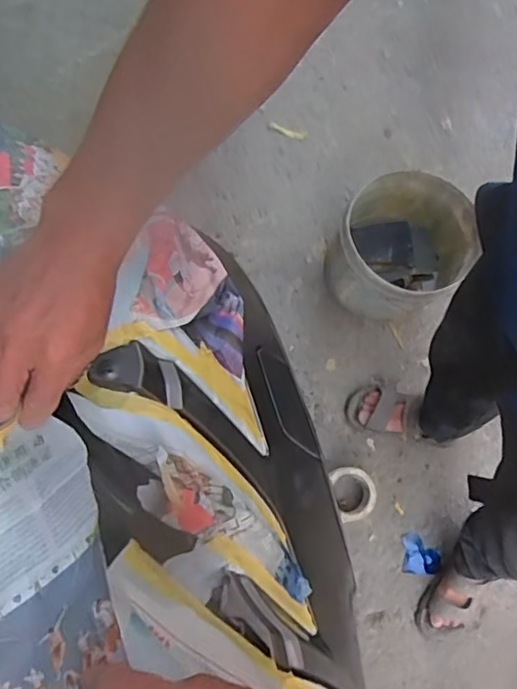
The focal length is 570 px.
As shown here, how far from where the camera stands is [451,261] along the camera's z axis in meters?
1.20

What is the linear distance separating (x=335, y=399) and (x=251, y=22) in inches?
38.62

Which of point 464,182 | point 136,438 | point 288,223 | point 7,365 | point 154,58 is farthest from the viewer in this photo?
point 464,182

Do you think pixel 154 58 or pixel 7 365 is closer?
pixel 154 58

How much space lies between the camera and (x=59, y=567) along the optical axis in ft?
1.25

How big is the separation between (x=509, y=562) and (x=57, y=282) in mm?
687

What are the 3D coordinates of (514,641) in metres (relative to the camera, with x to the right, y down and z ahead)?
(0.522, 0.608, 1.157)

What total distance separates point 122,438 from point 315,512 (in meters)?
0.28

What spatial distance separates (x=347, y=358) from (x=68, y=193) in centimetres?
95.1

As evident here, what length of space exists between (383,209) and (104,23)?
0.83 meters

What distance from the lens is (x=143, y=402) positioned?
0.47 m

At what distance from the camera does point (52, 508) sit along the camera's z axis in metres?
0.39

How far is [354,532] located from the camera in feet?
3.80

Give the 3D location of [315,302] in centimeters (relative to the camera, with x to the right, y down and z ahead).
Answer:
(13.0, -9.6, 128.9)

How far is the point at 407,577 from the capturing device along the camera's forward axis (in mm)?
1157

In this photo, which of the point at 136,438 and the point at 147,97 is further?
the point at 136,438

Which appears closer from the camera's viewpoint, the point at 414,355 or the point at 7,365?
the point at 7,365

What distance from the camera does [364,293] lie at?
1.12 m

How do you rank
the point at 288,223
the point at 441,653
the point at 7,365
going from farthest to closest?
the point at 288,223
the point at 441,653
the point at 7,365

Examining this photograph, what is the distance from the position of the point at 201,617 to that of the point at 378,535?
81.7 centimetres

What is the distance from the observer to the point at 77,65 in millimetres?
1375

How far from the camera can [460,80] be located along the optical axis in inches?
57.82

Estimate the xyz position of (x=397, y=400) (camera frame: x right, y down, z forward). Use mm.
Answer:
(297, 120, 1217)
